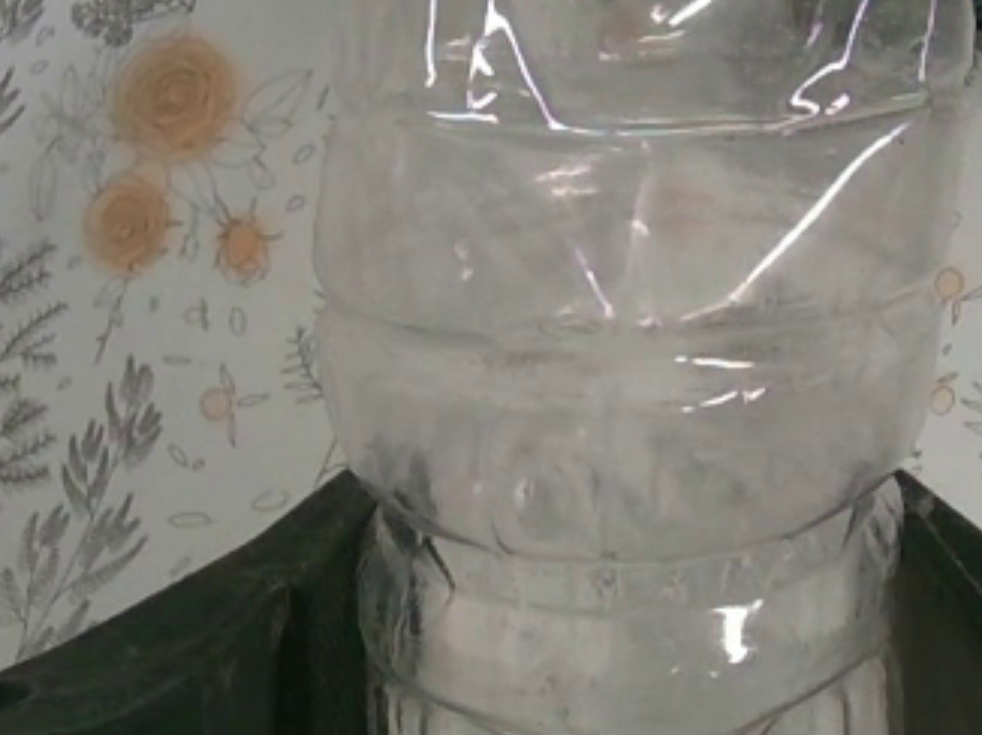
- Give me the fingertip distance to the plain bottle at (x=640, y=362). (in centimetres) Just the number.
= 5.2
